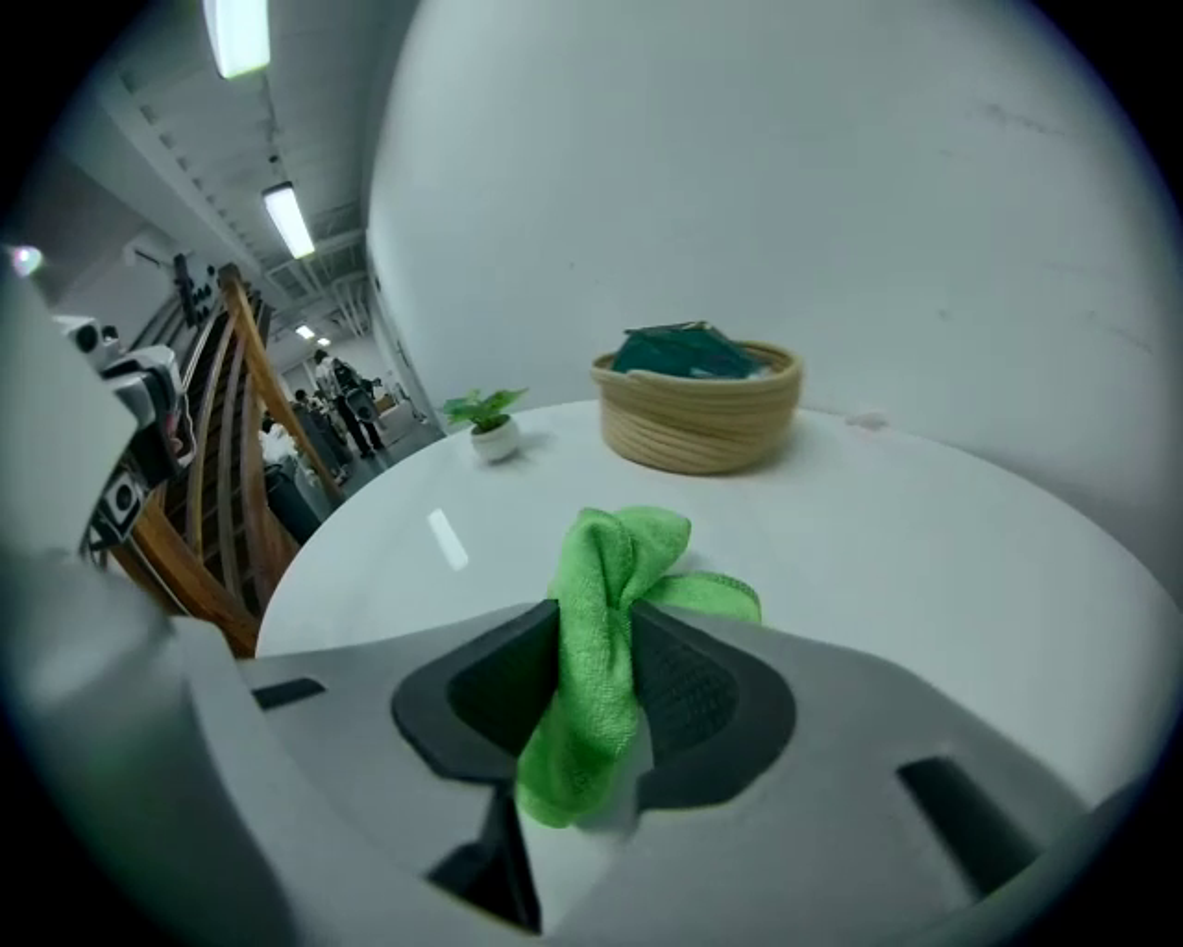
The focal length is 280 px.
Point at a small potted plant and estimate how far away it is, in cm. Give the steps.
Pixel: (494, 431)
Opposite edges: (483, 398), (485, 459)
Size in the image = sqrt((485 - 483)^2 + (459 - 398)^2) = 61 px
Real size: about 7.4 cm
Depth = focal length * real size / size in the image = 280 * 7.4 / 61 = 34.0 cm
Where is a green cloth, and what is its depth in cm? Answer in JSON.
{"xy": [614, 561], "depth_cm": 11.5}
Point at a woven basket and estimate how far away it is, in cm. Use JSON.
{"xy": [684, 426], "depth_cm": 21.6}
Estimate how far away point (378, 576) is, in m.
0.22
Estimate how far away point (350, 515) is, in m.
0.33
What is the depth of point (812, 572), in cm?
13.7
